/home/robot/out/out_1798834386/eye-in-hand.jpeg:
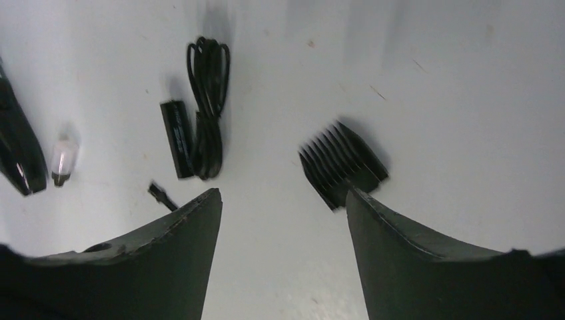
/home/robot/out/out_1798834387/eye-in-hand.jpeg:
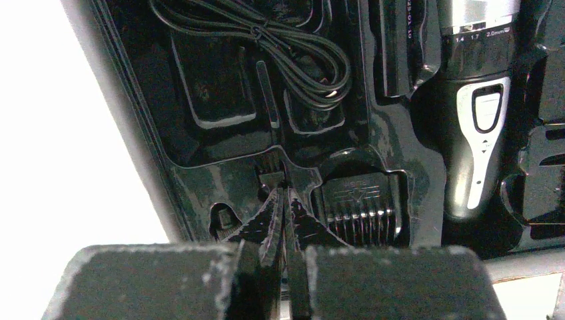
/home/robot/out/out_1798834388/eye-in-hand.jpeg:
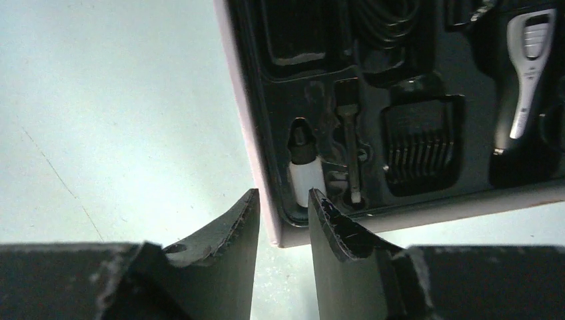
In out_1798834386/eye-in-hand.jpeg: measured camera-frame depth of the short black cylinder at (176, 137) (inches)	9.2
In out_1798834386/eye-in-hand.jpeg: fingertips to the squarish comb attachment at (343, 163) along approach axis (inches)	1.8
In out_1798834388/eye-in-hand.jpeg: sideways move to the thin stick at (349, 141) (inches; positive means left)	-1.6
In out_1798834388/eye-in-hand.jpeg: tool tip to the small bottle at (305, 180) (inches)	1.5
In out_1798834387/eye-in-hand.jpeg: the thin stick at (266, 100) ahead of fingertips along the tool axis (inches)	1.4
